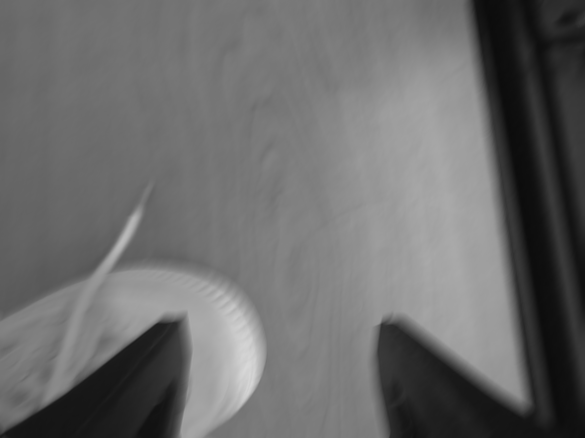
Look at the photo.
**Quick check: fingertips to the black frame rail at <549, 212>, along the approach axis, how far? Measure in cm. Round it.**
14 centimeters

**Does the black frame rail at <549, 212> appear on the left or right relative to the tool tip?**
right

